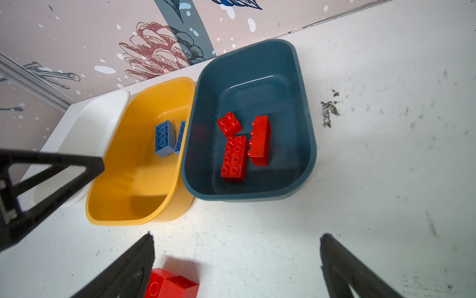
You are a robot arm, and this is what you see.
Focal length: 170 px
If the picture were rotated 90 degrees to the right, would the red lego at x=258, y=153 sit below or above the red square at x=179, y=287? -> below
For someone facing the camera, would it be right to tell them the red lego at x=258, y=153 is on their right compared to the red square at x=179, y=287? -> no
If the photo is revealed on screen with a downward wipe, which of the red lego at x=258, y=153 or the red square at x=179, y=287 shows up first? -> the red lego
